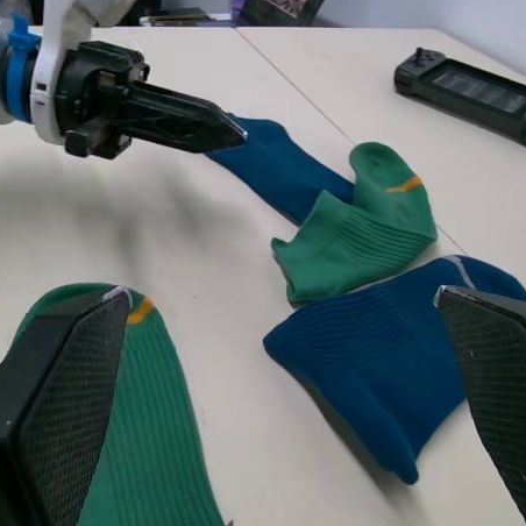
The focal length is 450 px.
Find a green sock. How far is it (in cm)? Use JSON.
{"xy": [348, 246], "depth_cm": 30.0}
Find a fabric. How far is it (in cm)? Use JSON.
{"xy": [371, 347], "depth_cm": 23.8}
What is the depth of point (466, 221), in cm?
36.0
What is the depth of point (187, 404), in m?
0.210
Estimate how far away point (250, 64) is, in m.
0.570
